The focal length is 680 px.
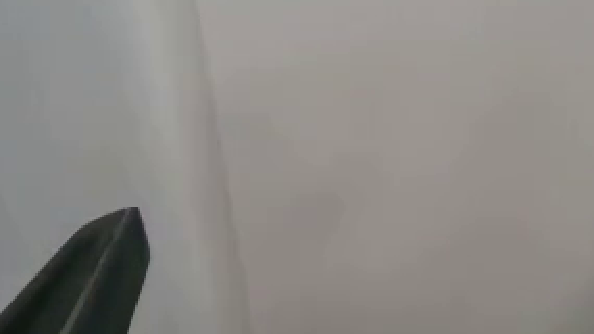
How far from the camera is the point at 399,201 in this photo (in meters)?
0.473

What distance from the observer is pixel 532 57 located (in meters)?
0.402

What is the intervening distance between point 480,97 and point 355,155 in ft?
0.292

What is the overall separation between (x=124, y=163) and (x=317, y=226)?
15.1cm

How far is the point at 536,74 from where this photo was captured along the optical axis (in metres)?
0.409

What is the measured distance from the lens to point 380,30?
0.400 meters

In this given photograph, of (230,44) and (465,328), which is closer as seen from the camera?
(230,44)

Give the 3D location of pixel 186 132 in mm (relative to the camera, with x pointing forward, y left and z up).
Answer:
(451, 71, 21)

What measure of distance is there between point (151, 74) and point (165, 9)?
4.4 centimetres

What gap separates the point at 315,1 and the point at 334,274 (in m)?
0.214

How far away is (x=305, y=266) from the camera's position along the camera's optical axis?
51.4cm

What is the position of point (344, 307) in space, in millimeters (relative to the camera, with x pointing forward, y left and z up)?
(540, -39, -114)

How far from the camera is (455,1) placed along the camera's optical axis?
0.386 metres

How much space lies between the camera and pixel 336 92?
1.398 feet

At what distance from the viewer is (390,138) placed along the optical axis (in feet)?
1.456

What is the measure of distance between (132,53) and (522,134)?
24.7cm

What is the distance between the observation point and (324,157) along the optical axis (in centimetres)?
45.4

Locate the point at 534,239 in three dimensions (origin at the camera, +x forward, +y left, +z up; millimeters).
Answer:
(493, -178, -53)

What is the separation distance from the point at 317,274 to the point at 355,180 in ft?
0.307
